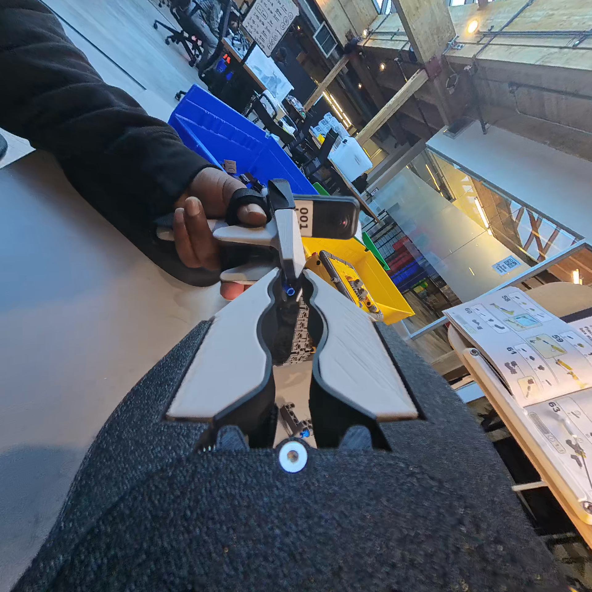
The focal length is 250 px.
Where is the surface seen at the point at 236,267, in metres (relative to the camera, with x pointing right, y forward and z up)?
(-0.050, 0.208, 0.024)

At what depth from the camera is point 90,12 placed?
7.586 ft

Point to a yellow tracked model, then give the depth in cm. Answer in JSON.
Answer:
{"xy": [347, 283], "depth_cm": 28.6}

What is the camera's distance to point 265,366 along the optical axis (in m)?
0.076

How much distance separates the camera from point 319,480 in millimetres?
48

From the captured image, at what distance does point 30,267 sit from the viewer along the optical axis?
172mm

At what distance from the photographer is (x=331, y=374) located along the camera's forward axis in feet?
0.244

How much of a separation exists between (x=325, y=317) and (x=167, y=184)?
0.221 meters

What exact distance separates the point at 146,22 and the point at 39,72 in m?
5.255

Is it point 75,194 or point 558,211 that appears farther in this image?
point 558,211

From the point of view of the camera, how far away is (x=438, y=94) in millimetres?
4839

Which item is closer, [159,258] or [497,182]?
[159,258]

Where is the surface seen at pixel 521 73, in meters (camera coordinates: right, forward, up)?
(3.174, 3.495, 3.130)

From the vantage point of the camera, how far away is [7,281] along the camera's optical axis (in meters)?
0.158

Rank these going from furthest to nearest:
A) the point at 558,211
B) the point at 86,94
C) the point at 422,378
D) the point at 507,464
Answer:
the point at 558,211, the point at 507,464, the point at 86,94, the point at 422,378

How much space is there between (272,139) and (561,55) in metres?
4.514

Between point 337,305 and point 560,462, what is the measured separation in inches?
15.73

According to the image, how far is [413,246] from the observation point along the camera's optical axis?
4.989 m
